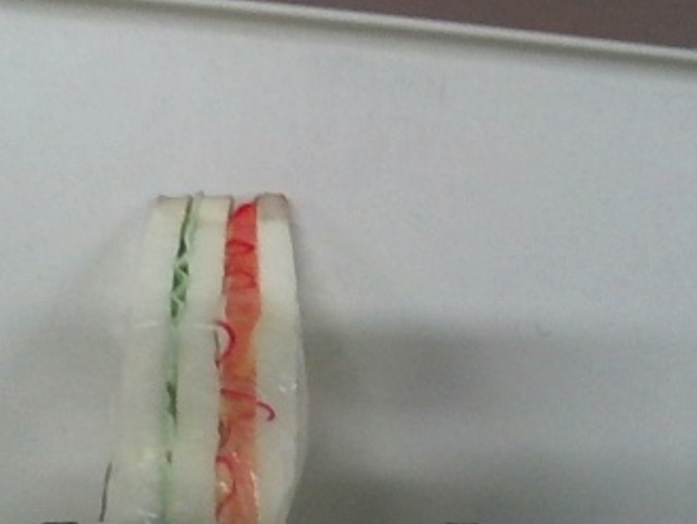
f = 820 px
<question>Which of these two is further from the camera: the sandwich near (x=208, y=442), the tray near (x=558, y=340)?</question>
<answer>tray</answer>
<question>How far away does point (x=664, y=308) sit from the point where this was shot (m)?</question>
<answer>0.322</answer>
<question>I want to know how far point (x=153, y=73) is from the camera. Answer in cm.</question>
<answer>28.3</answer>
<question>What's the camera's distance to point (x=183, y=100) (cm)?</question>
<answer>28.5</answer>
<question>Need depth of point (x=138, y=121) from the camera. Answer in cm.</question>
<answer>28.4</answer>
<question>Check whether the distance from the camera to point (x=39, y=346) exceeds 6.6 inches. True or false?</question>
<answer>True.</answer>
